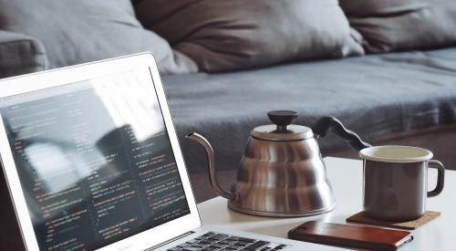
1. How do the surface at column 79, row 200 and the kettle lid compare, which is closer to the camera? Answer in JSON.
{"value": "surface at column 79, row 200"}
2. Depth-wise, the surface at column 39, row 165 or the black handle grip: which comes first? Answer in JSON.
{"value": "surface at column 39, row 165"}
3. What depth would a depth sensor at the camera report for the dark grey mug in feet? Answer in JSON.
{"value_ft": 5.3}
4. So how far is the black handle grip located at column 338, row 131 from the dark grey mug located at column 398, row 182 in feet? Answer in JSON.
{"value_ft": 0.5}
